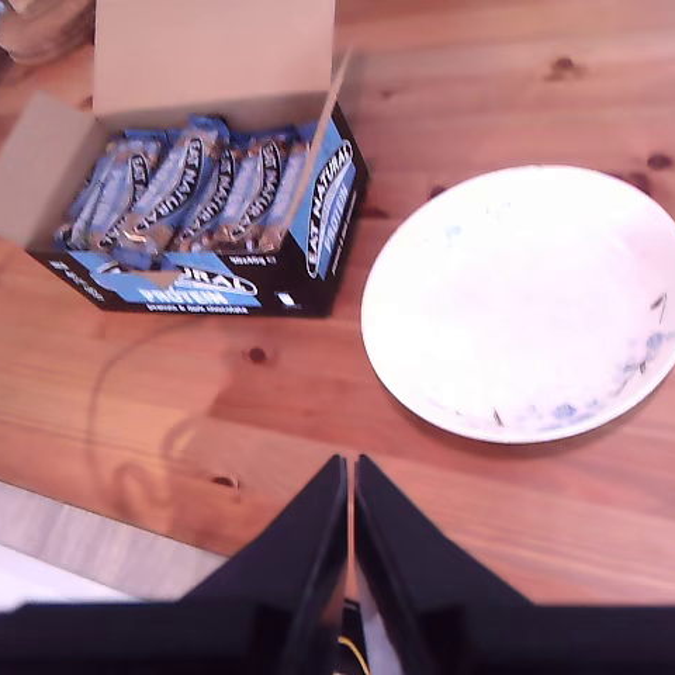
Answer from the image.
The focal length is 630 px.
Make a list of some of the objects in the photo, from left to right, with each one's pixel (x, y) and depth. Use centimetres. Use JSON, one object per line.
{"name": "blue protein bar", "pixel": [196, 235], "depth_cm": 48.0}
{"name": "blue protein bar", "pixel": [269, 236], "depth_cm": 45.1}

